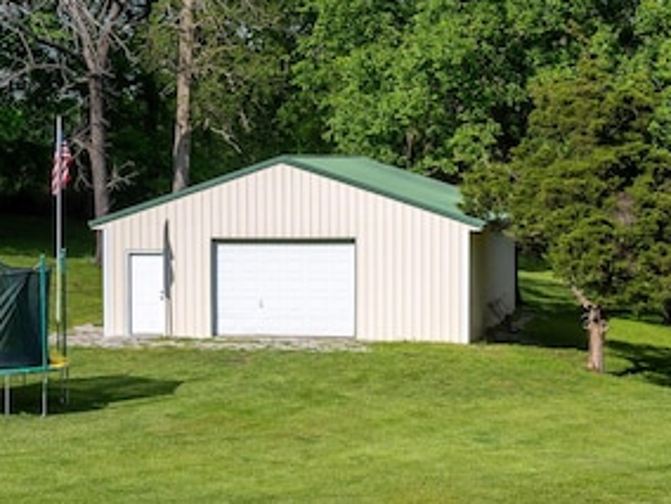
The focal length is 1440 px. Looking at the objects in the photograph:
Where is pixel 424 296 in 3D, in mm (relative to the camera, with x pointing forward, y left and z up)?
(30026, -1824, -922)

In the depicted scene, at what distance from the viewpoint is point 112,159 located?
48.0 meters

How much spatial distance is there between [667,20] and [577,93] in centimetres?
1033

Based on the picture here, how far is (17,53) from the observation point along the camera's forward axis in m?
45.2

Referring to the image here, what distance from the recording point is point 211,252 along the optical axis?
1216 inches

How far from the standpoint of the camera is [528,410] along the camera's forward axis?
77.5ft

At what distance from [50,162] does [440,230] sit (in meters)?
25.3

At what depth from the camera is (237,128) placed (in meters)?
48.8

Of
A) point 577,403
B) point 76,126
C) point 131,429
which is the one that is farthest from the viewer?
point 76,126

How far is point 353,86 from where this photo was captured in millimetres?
39176

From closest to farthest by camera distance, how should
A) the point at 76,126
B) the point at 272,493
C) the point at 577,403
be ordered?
the point at 272,493
the point at 577,403
the point at 76,126

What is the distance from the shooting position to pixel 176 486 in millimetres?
17002

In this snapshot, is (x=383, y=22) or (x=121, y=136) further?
(x=121, y=136)

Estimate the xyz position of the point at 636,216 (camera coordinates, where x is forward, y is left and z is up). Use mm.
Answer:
(26798, -5522, 662)

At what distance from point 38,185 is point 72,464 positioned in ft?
122

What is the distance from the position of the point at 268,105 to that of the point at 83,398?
25.7 metres

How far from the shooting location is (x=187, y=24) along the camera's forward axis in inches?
1583

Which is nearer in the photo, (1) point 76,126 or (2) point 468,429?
(2) point 468,429

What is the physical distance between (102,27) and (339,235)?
1362 cm

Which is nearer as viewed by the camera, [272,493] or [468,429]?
[272,493]

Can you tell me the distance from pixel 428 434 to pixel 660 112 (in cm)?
1777

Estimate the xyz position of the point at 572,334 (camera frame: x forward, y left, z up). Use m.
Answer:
(35.46, -5.75, -1.99)

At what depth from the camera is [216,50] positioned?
133ft
